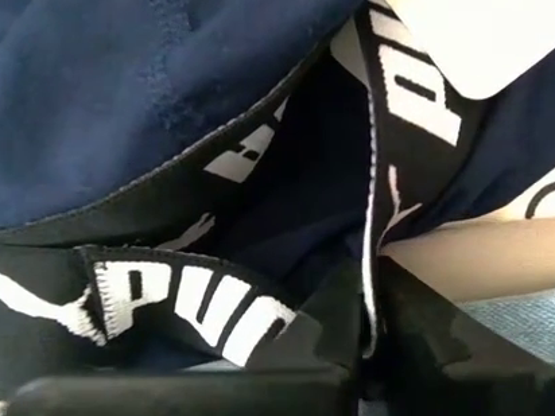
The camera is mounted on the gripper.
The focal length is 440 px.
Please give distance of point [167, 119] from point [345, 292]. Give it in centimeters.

approx. 4.7 centimeters

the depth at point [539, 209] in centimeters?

approx. 11.2 centimeters

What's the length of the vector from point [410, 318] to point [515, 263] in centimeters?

approx. 6.3 centimeters

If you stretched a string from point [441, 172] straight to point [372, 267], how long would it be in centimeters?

approx. 3.3 centimeters

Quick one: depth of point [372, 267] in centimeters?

approx. 8.8 centimeters

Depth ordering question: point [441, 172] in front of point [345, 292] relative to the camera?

no

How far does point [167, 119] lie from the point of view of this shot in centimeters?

approx. 8.5 centimeters

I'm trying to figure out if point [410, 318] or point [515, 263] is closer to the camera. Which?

point [410, 318]

